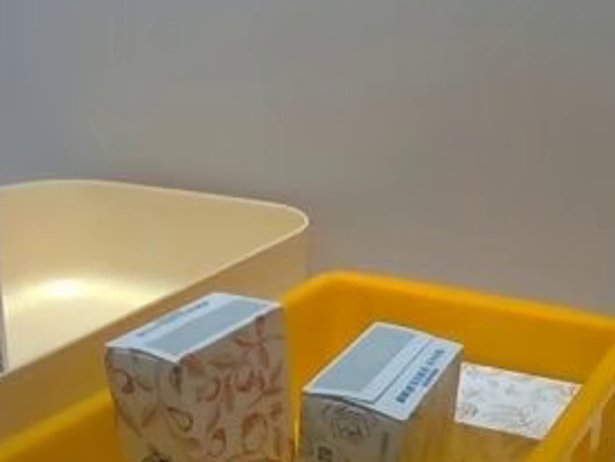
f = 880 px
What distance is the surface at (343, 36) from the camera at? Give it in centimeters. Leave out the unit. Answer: 54.4
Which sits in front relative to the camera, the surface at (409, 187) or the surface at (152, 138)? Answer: surface at (409, 187)
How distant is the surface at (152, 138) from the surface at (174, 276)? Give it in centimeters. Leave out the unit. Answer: 9.7
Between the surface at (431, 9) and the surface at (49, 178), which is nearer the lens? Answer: surface at (431, 9)
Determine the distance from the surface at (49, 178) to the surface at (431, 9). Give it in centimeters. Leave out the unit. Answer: 34.6
